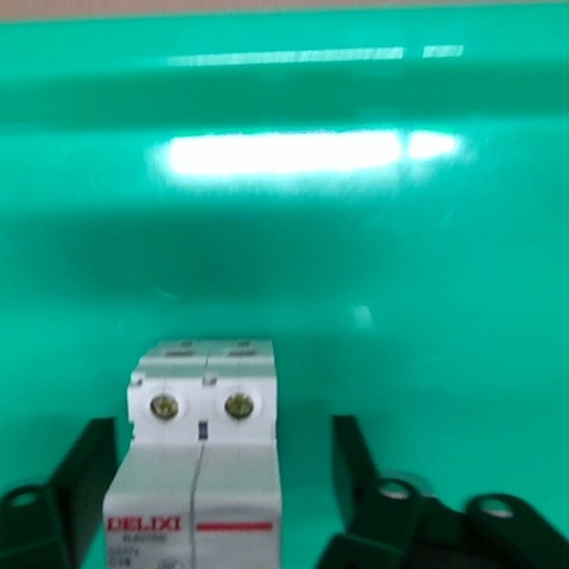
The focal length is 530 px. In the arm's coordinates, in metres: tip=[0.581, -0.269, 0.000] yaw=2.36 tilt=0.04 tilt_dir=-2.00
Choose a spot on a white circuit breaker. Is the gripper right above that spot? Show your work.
White circuit breaker: pixel (200, 456)
Spot straight below the gripper: (222, 438)
Offset right in the image ≈ -0.002 m
Offset up in the image ≈ 0.013 m (measured in the arm's xy plane; from this camera angle, the point appears below the landing spot)
Image right, in the arm's axes = (cos(yaw), sin(yaw)) = (cos(2.36), sin(2.36)) = (-0.710, 0.704)
Image up, in the arm's axes = (-sin(yaw), cos(yaw)) = (-0.704, -0.710)
Move = offset right × image right + offset up × image up = -0.002 × (-0.710, 0.704) + 0.013 × (-0.704, -0.710) = (-0.008, -0.011) m
Target = tip + move = (0.581, -0.269) + (-0.008, -0.011) = (0.573, -0.280) m
Length of the move = √((-0.008)² + (-0.011)²) = 0.014 m
Lined up (within 0.02 m)? 0.014 < 0.02, so yes
